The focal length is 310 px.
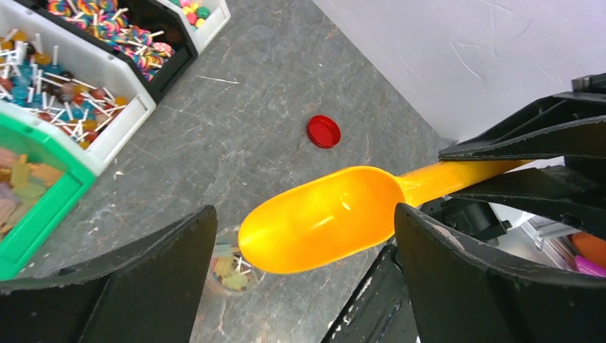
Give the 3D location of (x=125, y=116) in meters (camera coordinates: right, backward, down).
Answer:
(-0.219, -0.368, -0.068)

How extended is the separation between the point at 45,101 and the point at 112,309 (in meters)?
0.401

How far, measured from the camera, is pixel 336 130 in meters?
0.565

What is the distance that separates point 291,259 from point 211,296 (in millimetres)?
196

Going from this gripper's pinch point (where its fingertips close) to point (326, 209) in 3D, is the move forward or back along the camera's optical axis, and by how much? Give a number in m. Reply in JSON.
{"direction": "forward", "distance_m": 0.079}

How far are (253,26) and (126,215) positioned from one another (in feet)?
1.408

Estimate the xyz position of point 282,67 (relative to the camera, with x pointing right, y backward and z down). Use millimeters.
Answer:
(-48, -590, -201)

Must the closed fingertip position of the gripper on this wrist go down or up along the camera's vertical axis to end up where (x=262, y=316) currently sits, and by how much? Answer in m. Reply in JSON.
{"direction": "down", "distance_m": 0.159}

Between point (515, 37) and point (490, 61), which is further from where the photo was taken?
point (490, 61)

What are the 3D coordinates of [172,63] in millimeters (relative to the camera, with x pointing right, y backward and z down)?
(-192, -435, -154)

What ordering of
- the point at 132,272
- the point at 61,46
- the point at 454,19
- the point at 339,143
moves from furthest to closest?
the point at 454,19, the point at 339,143, the point at 61,46, the point at 132,272

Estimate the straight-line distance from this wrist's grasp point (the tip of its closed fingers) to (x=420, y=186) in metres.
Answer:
0.102

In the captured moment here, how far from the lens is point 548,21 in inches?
21.14

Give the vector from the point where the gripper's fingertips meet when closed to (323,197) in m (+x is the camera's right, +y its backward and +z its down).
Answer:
(0.013, -0.075, 0.000)

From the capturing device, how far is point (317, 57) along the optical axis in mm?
653

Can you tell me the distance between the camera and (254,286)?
0.390 meters

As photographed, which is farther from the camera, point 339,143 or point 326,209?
point 339,143

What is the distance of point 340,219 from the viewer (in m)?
0.230

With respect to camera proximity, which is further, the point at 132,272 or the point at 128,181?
the point at 128,181

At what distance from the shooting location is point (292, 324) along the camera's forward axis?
15.49 inches

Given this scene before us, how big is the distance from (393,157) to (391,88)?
7.92 inches

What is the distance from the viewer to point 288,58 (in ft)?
1.996

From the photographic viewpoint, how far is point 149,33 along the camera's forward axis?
0.445 metres

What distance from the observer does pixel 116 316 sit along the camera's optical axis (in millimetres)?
71

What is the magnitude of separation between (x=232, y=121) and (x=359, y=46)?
429 millimetres

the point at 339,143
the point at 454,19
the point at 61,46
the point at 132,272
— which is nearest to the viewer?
the point at 132,272

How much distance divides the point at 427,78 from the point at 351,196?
0.591 m
